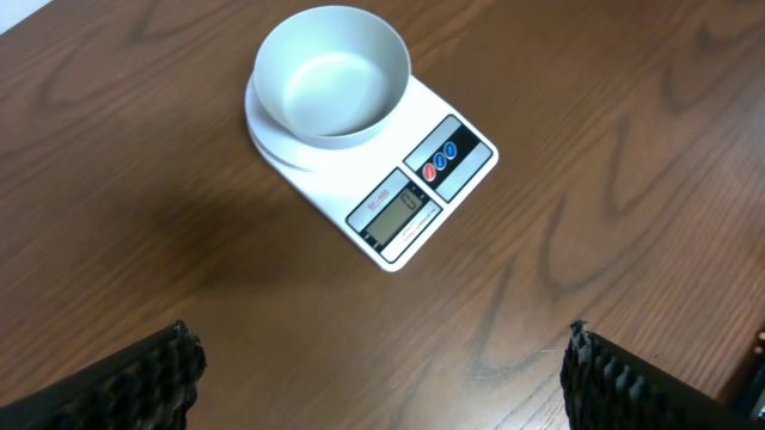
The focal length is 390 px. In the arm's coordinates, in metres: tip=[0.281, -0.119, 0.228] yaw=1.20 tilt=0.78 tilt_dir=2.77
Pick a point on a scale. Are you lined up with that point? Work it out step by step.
Scale: pixel (386, 185)
Spot straight below the gripper: (380, 346)
Error right in the image: about 0.003 m
Error up in the image: about 0.133 m
Image right, in the arm's axes = (cos(yaw), sin(yaw)) = (cos(1.20), sin(1.20)) = (0.362, 0.932)
Image up, in the arm's axes = (-sin(yaw), cos(yaw)) = (-0.932, 0.362)
Move = error right * image right + error up * image up = 0.003 * (0.362, 0.932) + 0.133 * (-0.932, 0.362) = (-0.123, 0.051) m
Goal = tip + move = (0.281, -0.119) + (-0.123, 0.051) = (0.158, -0.068) m
Distance to move = sqrt((-0.123)^2 + 0.051^2) = 0.133 m
Lined up (within 0.02 m)? 0.133 >= 0.02, so no
